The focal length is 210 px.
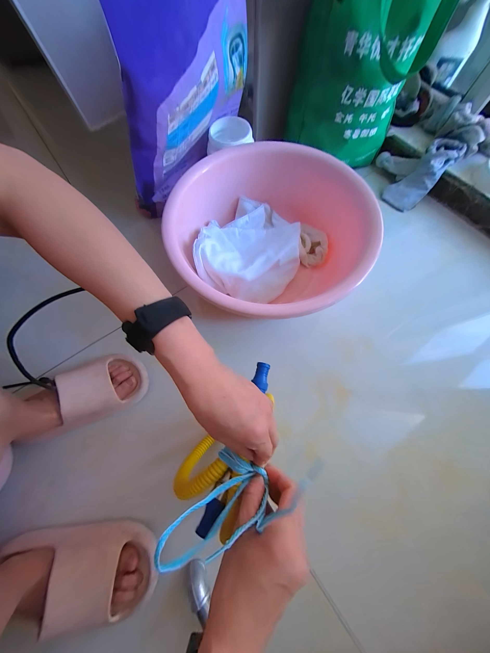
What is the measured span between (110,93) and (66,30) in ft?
0.176

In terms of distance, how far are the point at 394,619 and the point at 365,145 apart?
921 mm

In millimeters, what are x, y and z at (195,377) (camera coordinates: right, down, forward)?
(-43, 44, 180)

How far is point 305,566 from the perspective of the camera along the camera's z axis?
16.8 centimetres

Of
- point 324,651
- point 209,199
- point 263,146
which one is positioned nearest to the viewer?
point 324,651

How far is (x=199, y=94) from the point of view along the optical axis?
0.303 meters

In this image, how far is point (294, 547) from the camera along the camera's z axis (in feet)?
0.559

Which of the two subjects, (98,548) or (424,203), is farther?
(424,203)

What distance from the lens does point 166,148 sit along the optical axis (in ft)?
1.109

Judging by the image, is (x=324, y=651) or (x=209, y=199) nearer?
(x=324, y=651)

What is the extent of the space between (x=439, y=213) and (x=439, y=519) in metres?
0.688

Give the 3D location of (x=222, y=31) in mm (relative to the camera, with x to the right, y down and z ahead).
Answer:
(-30, -400, 282)

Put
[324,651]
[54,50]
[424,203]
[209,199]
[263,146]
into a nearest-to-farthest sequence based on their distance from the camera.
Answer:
[54,50], [324,651], [263,146], [209,199], [424,203]

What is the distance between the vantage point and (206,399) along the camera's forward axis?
18.4 cm

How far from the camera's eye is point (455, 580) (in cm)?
32.3

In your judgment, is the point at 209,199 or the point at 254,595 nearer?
the point at 254,595

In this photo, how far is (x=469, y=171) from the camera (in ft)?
1.686

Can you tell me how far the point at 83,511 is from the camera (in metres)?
0.364

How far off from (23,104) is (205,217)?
0.872 metres

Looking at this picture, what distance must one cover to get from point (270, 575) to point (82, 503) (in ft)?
1.296

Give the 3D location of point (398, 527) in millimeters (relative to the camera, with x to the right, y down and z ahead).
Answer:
(262, 343, 353)

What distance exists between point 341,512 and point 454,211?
76.9 centimetres

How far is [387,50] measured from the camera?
1.175 ft
